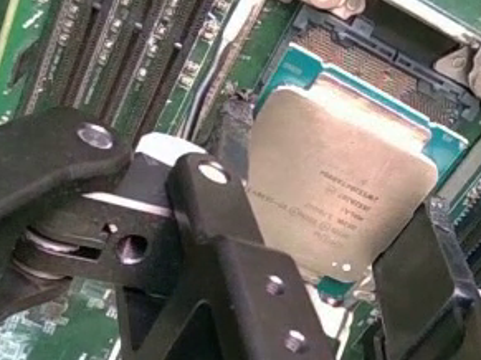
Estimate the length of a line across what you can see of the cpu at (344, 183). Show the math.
Physical span: about 4.3 cm
Edges: (251, 129), (408, 220)
Span in pixels = sqrt((408 - 251)^2 + (220 - 129)^2) = 181 px
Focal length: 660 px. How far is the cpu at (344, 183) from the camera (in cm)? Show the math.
Depth = focal length * physical span / span in pixels = 660 * 4.3 / 181 = 15.7 cm
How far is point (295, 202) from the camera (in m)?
0.149
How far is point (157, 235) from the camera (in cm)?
10.6
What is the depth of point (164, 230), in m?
0.106
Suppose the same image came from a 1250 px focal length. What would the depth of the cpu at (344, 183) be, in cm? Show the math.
Depth = focal length * physical span / span in pixels = 1250 * 4.3 / 181 = 29.7 cm
